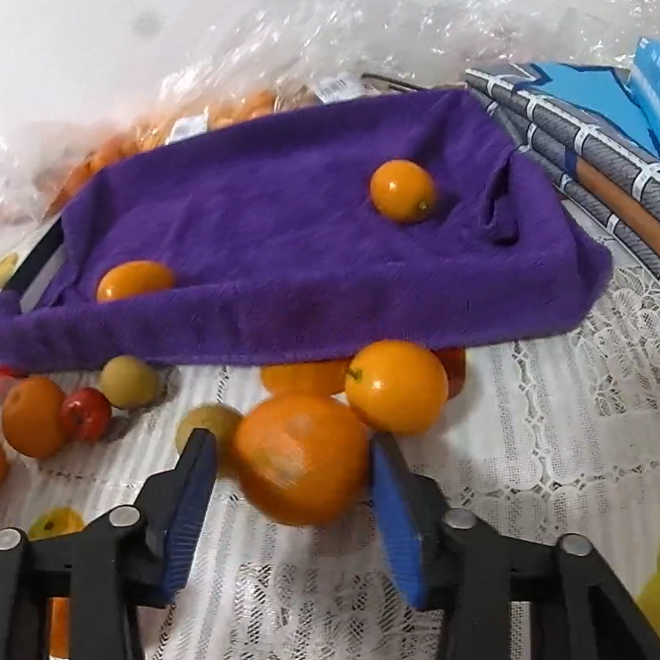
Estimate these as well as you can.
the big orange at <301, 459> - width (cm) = 4.1
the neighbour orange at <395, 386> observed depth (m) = 0.115
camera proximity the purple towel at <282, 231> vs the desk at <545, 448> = desk
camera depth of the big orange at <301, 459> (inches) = 4.1
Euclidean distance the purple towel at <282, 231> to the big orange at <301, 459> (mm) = 152
